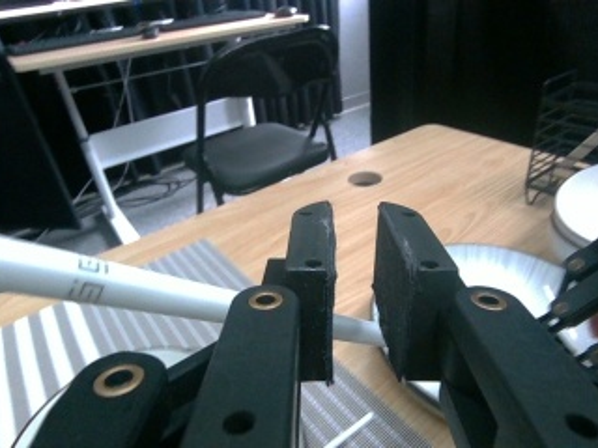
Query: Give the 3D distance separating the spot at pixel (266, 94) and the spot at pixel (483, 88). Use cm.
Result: ~92.1 centimetres
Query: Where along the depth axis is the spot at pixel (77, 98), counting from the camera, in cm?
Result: ~178.8 centimetres
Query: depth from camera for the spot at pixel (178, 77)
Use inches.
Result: ~78.5 inches
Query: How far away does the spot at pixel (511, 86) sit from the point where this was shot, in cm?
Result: ~141.1 centimetres
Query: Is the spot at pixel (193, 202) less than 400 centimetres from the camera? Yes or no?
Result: yes
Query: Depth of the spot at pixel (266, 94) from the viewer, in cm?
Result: ~105.3 centimetres
